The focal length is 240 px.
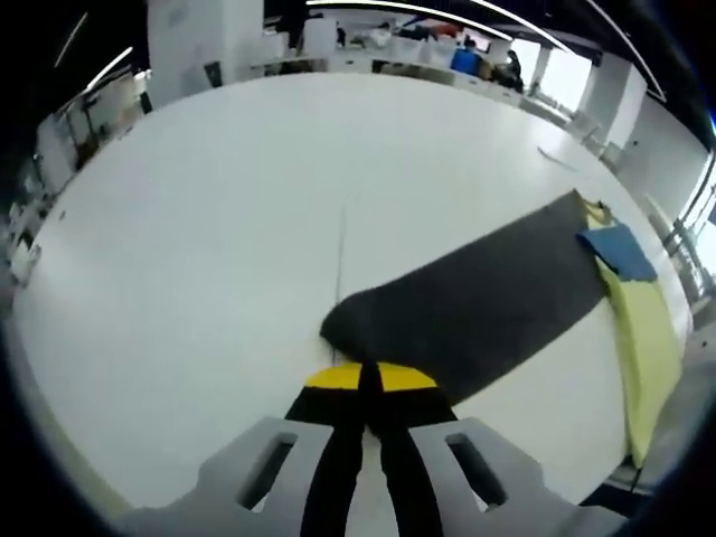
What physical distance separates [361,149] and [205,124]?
384 mm

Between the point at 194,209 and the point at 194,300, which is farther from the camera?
the point at 194,209

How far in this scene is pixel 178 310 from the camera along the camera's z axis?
0.132 m

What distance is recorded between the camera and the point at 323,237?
0.600 feet

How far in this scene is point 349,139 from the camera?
0.969 feet

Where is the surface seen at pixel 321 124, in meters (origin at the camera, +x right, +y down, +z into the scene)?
(-0.073, -0.217, 0.327)

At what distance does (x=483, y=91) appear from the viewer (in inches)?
65.62

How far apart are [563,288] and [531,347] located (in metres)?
0.083

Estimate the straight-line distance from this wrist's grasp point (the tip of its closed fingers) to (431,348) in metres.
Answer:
0.041

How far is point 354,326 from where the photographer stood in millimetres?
137

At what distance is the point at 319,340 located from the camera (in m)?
0.135

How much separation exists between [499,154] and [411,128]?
6.27 inches

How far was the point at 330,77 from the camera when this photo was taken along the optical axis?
24.72 inches

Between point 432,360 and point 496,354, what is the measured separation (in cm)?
4.6

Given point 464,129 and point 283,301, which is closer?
point 283,301

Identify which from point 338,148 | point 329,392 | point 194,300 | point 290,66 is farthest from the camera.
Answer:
point 290,66

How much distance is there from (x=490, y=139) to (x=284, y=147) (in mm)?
375

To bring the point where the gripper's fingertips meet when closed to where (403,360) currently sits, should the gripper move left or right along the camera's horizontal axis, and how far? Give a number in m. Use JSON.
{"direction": "right", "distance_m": 0.023}

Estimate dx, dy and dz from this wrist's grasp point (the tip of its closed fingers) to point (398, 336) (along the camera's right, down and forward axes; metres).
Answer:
(0.021, -0.006, 0.011)

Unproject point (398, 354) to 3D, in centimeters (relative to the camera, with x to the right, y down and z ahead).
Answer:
(1.8, 5.3, 12.8)

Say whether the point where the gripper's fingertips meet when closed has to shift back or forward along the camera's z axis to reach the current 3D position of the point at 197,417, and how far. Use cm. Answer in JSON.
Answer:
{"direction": "back", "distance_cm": 3.2}

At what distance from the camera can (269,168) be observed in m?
0.241

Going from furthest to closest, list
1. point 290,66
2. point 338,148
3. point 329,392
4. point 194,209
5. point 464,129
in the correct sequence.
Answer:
point 290,66 > point 464,129 > point 338,148 > point 194,209 > point 329,392

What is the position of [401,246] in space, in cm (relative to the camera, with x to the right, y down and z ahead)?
(2.6, -1.2, 18.4)

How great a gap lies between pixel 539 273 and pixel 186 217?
348 mm

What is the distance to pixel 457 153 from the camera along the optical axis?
30.2 centimetres

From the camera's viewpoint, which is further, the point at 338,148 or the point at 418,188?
the point at 338,148
